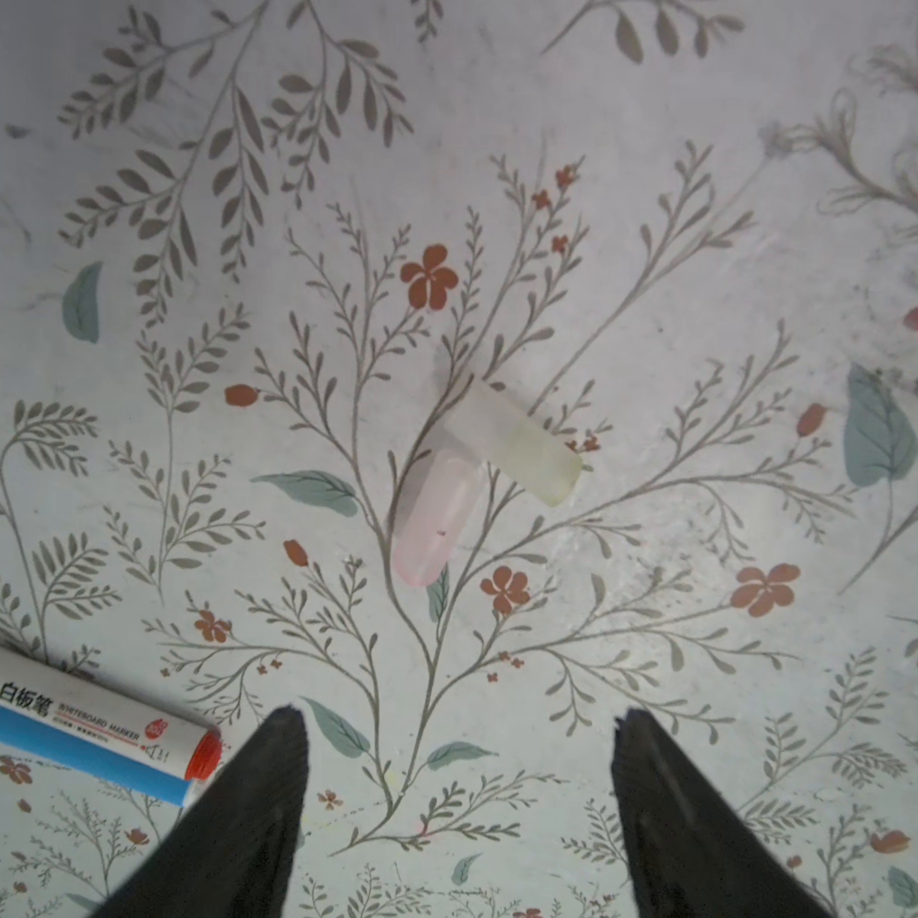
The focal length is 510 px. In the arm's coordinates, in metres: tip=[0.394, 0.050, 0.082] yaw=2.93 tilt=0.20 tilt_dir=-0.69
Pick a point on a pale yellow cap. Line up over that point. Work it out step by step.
Pale yellow cap: pixel (521, 448)
Where the gripper would land: (495, 539)
Offset right in the image ≈ 0.007 m
Offset up in the image ≈ 0.030 m
Image right, in the arm's axes = (cos(yaw), sin(yaw)) = (cos(2.93), sin(2.93)) = (-0.978, 0.210)
Image up, in the arm's axes = (-sin(yaw), cos(yaw)) = (-0.210, -0.978)
Move = offset right × image right + offset up × image up = 0.007 × (-0.978, 0.210) + 0.030 × (-0.210, -0.978) = (-0.013, -0.028) m
New position = tip + move = (0.394, 0.050) + (-0.013, -0.028) = (0.381, 0.022) m
Length of the move = √((-0.013)² + (-0.028)²) = 0.031 m
Lined up already (within 0.02 m)? 0.031 ≥ 0.02, so no
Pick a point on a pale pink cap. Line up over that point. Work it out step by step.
Pale pink cap: pixel (432, 517)
Where the gripper would land: (495, 539)
Offset right in the image ≈ -0.017 m
Offset up in the image ≈ 0.010 m
Image right, in the arm's axes = (cos(yaw), sin(yaw)) = (cos(2.93), sin(2.93)) = (-0.978, 0.210)
Image up, in the arm's axes = (-sin(yaw), cos(yaw)) = (-0.210, -0.978)
Move = offset right × image right + offset up × image up = -0.017 × (-0.978, 0.210) + 0.010 × (-0.210, -0.978) = (0.015, -0.013) m
New position = tip + move = (0.394, 0.050) + (0.015, -0.013) = (0.409, 0.037) m
Length of the move = √(0.015² + (-0.013)²) = 0.01985 m
Lined up already (within 0.02 m)? 0.01985 < 0.02, so yes
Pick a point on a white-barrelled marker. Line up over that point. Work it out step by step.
White-barrelled marker: pixel (50, 698)
Where the gripper would land: (495, 539)
Offset right in the image ≈ -0.159 m
Offset up in the image ≈ -0.068 m
Image right, in the arm's axes = (cos(yaw), sin(yaw)) = (cos(2.93), sin(2.93)) = (-0.978, 0.210)
Image up, in the arm's axes = (-sin(yaw), cos(yaw)) = (-0.210, -0.978)
Move = offset right × image right + offset up × image up = -0.159 × (-0.978, 0.210) + (-0.068) × (-0.210, -0.978) = (0.170, 0.033) m
New position = tip + move = (0.394, 0.050) + (0.170, 0.033) = (0.564, 0.083) m
Length of the move = √(0.170² + 0.033²) = 0.173 m
Lined up already (within 0.02 m)? 0.173 ≥ 0.02, so no
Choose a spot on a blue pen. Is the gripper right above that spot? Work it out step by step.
Blue pen: pixel (67, 744)
Where the gripper would land: (495, 539)
Offset right in the image ≈ -0.159 m
Offset up in the image ≈ -0.088 m
Image right, in the arm's axes = (cos(yaw), sin(yaw)) = (cos(2.93), sin(2.93)) = (-0.978, 0.210)
Image up, in the arm's axes = (-sin(yaw), cos(yaw)) = (-0.210, -0.978)
Move = offset right × image right + offset up × image up = -0.159 × (-0.978, 0.210) + (-0.088) × (-0.210, -0.978) = (0.174, 0.053) m
New position = tip + move = (0.394, 0.050) + (0.174, 0.053) = (0.568, 0.103) m
Length of the move = √(0.174² + 0.053²) = 0.182 m
Lined up (within 0.02 m)? 0.182 ≥ 0.02, so no
